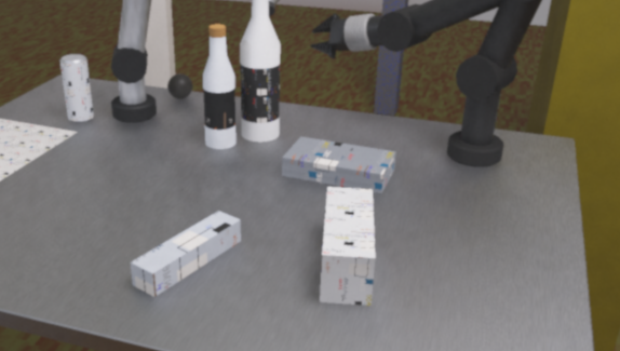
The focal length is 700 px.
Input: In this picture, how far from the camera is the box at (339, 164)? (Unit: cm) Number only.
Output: 122
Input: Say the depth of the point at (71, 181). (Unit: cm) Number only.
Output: 122
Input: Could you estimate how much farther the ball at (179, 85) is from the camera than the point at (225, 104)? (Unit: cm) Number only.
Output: 24
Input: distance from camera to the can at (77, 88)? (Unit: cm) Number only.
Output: 142
